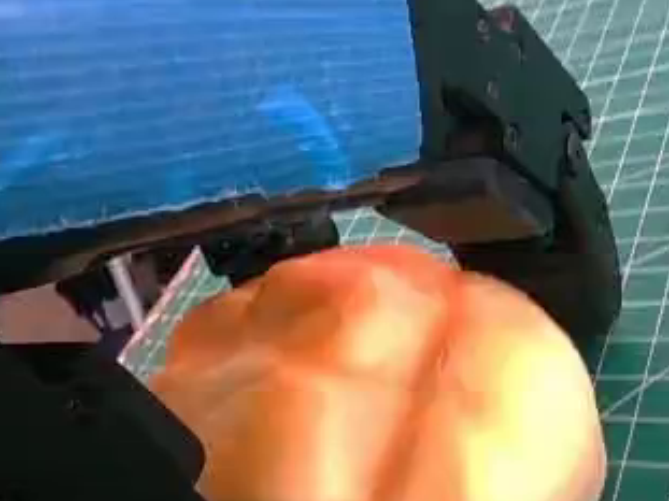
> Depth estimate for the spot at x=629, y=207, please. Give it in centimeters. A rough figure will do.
~19 centimeters.
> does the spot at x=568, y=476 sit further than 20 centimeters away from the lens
No.
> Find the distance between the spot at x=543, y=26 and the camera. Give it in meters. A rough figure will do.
~0.28 meters.
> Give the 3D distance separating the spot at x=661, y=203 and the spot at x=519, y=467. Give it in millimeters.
~96 millimeters.
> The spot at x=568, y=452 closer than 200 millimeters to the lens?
Yes.
